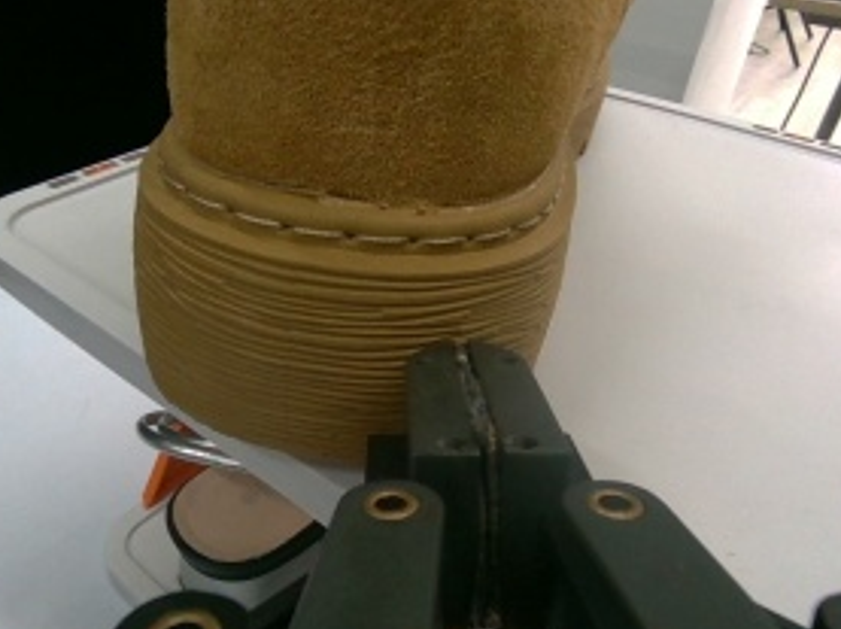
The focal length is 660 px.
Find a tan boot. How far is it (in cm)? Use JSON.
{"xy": [356, 202], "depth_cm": 9.0}
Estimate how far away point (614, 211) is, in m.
0.21
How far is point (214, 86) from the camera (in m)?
0.09
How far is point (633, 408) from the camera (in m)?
0.14
